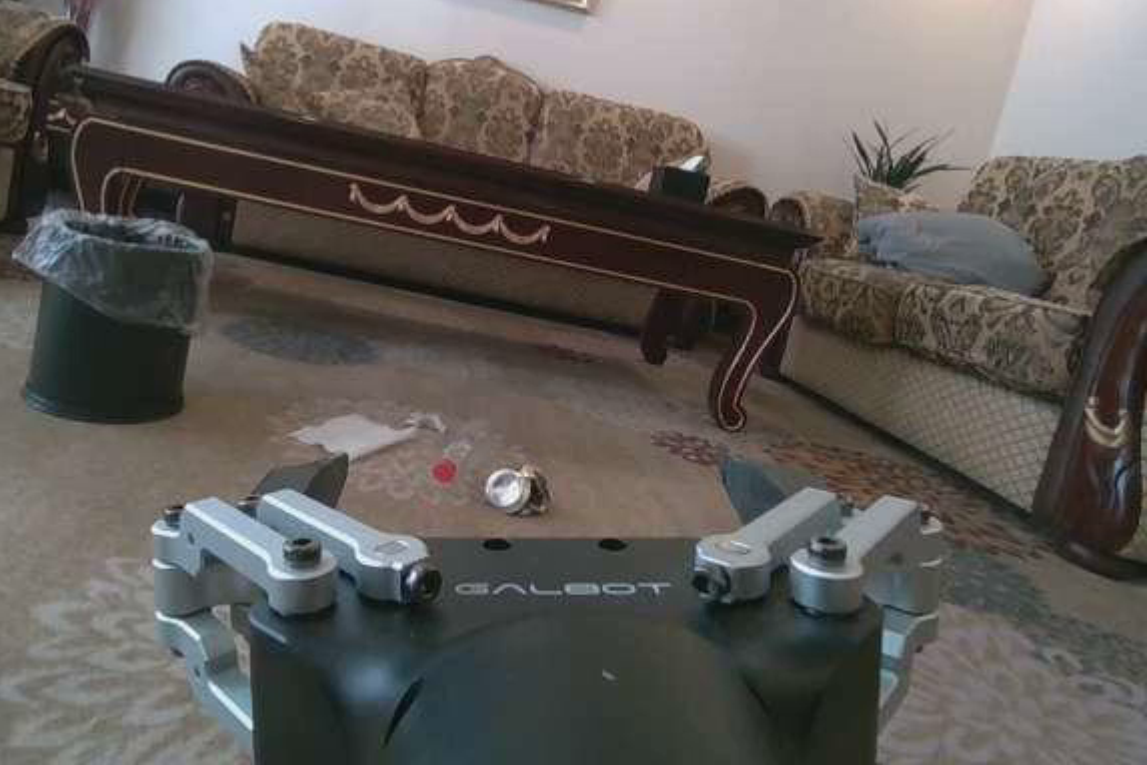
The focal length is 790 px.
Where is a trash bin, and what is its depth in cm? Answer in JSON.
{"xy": [127, 279], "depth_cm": 108.2}
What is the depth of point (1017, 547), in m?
1.452
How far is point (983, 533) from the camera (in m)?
1.489
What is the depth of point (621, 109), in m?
3.507
